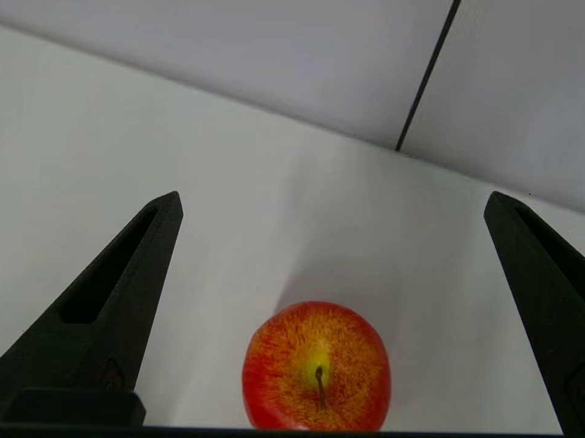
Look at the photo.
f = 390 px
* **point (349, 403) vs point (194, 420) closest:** point (349, 403)
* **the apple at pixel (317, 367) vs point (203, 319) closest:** apple at pixel (317, 367)
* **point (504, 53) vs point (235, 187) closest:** point (504, 53)
